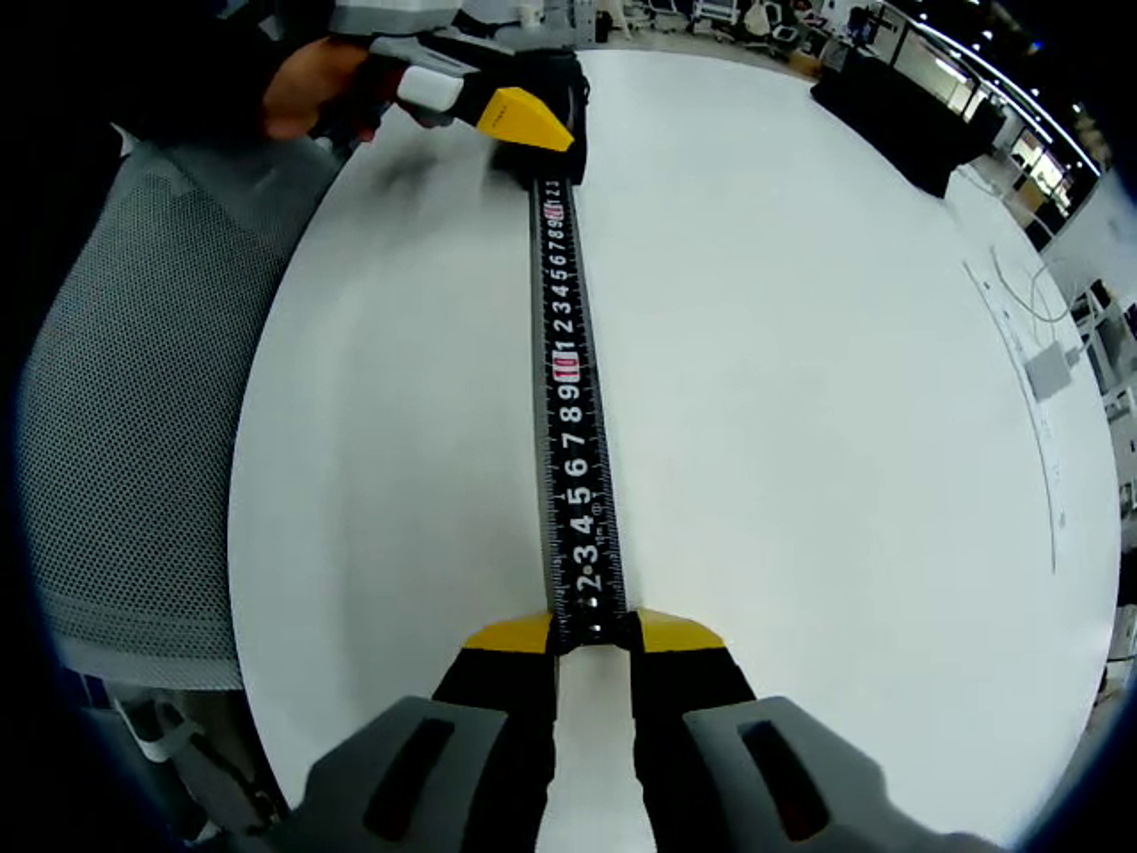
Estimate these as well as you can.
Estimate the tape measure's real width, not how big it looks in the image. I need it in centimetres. 2.3
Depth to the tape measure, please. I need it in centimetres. 12.4
